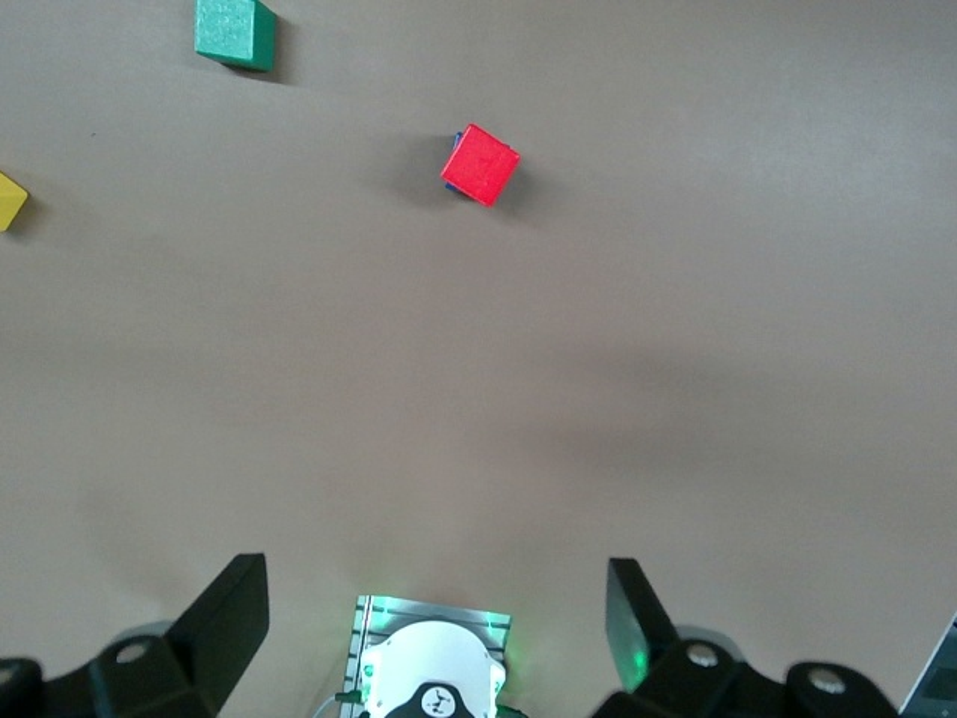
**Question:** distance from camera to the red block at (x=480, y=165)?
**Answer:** ~484 millimetres

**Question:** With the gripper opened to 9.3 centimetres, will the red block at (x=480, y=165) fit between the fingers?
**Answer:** Yes

